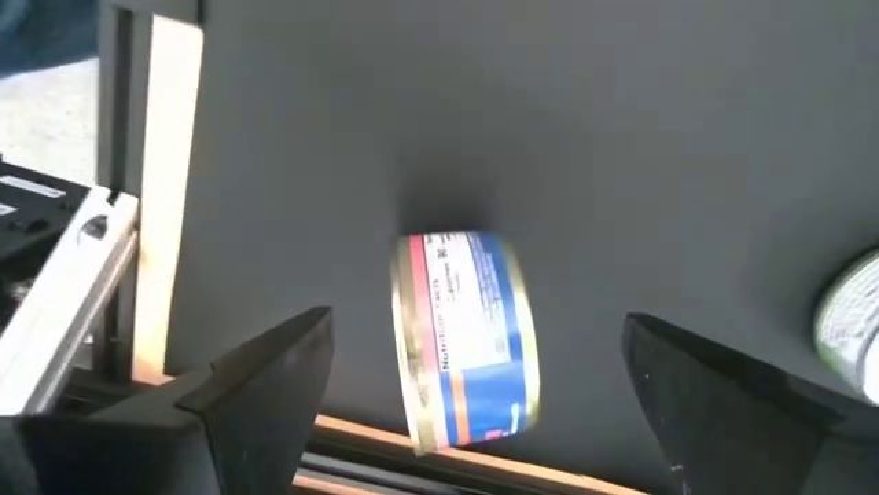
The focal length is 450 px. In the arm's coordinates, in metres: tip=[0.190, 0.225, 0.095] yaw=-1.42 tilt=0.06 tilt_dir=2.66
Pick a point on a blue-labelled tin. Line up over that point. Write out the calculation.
Blue-labelled tin: pixel (464, 343)
Going straight down, the gripper lands at: (476, 240)
Error right in the image ≈ -0.004 m
Error up in the image ≈ -0.022 m
Image right, in the arm's axes = (cos(yaw), sin(yaw)) = (cos(-1.42), sin(-1.42)) = (0.150, -0.989)
Image up, in the arm's axes = (-sin(yaw), cos(yaw)) = (0.989, 0.150)
Move = error right * image right + error up * image up = -0.004 * (0.150, -0.989) + (-0.022) * (0.989, 0.150) = (-0.022, 0.001) m
New position = tip + move = (0.190, 0.225) + (-0.022, 0.001) = (0.168, 0.226) m
Distance to move = sqrt((-0.022)^2 + 0.001^2) = 0.022 m
Lined up before moving (within 0.02 m)? 0.022 >= 0.02, so no
